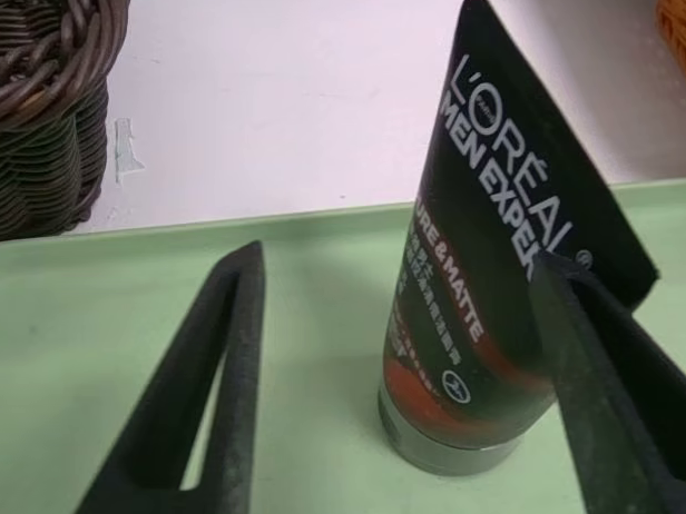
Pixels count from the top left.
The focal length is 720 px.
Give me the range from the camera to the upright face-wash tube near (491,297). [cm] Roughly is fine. 15 cm
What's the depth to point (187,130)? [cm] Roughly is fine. 31 cm
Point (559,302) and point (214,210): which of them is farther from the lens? Point (214,210)
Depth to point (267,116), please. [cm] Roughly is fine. 32 cm
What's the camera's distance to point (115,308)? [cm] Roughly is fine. 25 cm
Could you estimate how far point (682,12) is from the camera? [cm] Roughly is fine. 33 cm
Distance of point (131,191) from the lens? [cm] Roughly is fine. 29 cm
